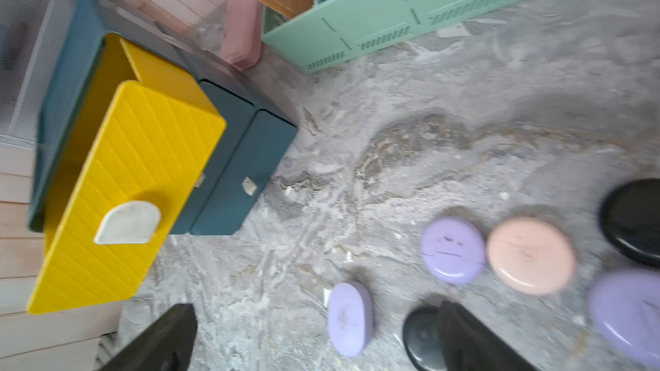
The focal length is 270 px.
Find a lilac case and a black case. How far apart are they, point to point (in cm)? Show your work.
Lilac case: at (351, 318), depth ≈ 24.5 cm
Black case: at (423, 343), depth ≈ 21.1 cm
Gap across the image ≈ 5.3 cm
Depth gap = 24.5 - 21.1 = 3.4 cm
Distance = √(gap across the image² + depth gap²) = √(5.3² + 3.4²) = 6.3 cm
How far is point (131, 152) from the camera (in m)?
0.170
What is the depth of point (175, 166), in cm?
19.4
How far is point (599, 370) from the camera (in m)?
0.168
